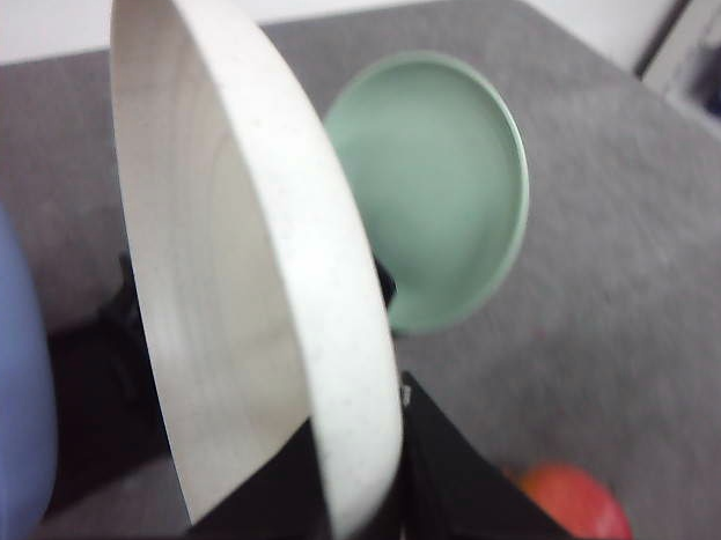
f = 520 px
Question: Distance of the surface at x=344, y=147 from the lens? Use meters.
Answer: 0.428 m

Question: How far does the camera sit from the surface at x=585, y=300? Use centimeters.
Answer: 48.8 cm

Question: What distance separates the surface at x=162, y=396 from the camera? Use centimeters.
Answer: 23.6 cm

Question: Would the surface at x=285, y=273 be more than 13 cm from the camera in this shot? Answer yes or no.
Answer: no

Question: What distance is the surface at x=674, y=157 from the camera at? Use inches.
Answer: 25.9 in

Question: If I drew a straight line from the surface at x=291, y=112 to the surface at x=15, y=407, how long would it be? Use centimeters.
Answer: 18.0 cm

